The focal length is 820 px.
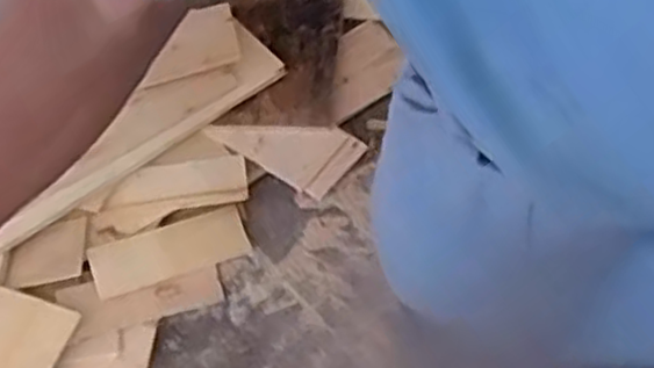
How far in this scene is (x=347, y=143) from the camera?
1.619 metres

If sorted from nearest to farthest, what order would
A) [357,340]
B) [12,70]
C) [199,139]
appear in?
[12,70] < [357,340] < [199,139]

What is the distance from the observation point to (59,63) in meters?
0.397

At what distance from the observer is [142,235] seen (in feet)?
5.019

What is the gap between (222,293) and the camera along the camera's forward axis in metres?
1.507

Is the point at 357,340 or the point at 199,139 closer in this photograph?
the point at 357,340

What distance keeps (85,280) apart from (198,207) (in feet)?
0.785

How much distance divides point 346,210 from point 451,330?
311mm

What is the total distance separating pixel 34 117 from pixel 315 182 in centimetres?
119.4

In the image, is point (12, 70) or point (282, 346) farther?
point (282, 346)

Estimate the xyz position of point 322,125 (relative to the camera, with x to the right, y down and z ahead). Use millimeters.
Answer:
(-9, -116, 1637)

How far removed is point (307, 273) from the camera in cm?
152.1

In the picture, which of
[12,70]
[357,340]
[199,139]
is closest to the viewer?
[12,70]

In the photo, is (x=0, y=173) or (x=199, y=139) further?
(x=199, y=139)

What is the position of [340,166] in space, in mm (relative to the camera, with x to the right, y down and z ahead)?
(28, -34, 1606)

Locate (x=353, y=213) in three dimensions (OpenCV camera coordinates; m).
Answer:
(0.051, 0.056, 1.571)

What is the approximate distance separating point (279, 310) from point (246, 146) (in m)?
0.321

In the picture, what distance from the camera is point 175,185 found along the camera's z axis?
5.133 feet

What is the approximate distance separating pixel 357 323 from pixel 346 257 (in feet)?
0.413

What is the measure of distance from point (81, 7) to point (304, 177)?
120.7 cm

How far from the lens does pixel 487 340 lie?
1.388 metres

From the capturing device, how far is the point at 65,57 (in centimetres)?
39.7

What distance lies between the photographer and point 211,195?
1.567 meters
